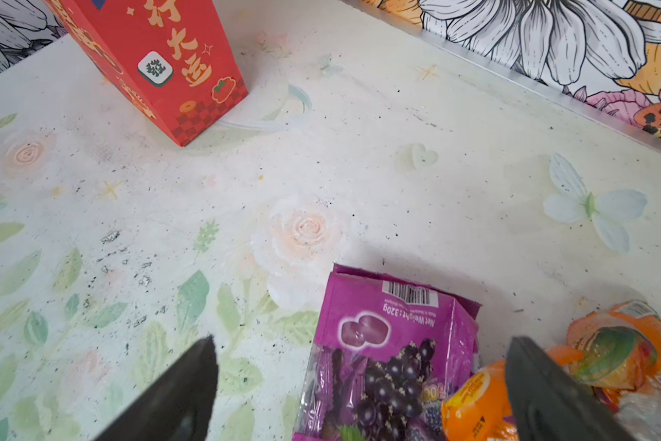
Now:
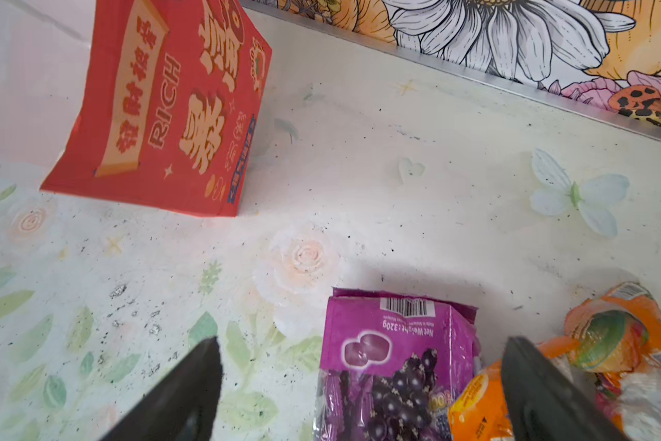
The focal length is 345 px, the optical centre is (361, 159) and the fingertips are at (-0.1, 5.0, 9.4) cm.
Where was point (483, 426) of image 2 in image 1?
[480, 425]
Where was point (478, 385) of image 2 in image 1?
[478, 382]
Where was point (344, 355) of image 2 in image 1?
[341, 333]
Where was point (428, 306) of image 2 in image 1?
[431, 296]
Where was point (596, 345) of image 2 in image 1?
[600, 359]
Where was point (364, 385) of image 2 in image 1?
[357, 366]
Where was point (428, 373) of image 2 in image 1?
[424, 364]
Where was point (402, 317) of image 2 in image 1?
[403, 303]
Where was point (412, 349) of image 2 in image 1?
[411, 336]
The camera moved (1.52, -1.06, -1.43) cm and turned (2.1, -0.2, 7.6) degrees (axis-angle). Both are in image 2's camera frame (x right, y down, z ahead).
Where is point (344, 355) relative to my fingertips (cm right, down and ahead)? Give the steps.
Match in image 1: (341, 333)
Lens distortion: small, but non-square pixels can throw off triangulation
Depth: about 26.2 cm
Right of the camera: about -1.3 cm
Down from the camera: about 13.9 cm
Offset = (right, down, depth) - fingertips = (-1.3, 13.9, 26.2) - (-0.1, 5.0, 9.4) = (-1.2, 8.9, 16.8) cm
Is that point where the fingertips would close? no
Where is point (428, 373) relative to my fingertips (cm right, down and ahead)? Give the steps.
Match in image 1: (424, 364)
Lens distortion: small, but non-square pixels can throw off triangulation
Depth: about 26.8 cm
Right of the camera: about 5.2 cm
Down from the camera: about 15.5 cm
Offset = (right, down, depth) - fingertips = (5.2, 15.5, 26.8) - (-0.1, 5.0, 9.4) = (5.3, 10.5, 17.4) cm
Is that point where the fingertips would close? no
